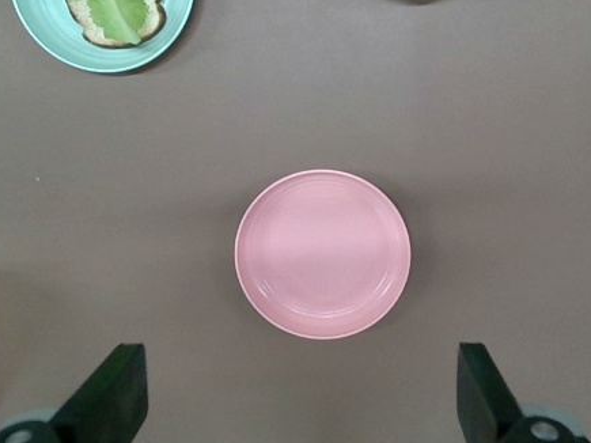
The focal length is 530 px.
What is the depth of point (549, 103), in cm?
58.5
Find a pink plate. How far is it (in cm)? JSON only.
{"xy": [322, 238], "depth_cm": 60.9}
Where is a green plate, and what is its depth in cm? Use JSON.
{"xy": [38, 0], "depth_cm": 56.9}
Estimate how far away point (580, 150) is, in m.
0.591
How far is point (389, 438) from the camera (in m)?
0.641
